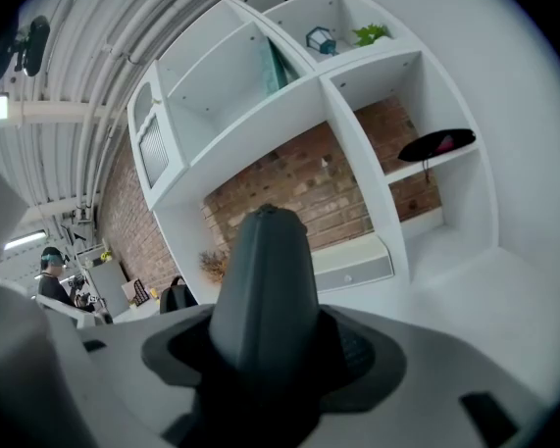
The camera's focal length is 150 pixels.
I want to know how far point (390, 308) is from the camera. 24.9 cm
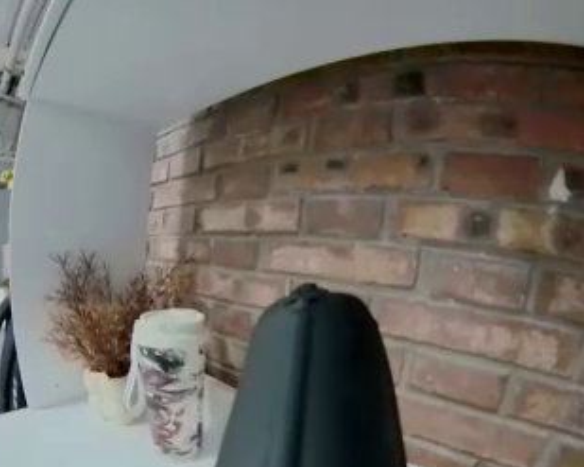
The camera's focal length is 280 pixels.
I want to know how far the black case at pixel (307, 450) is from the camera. 7.2 cm
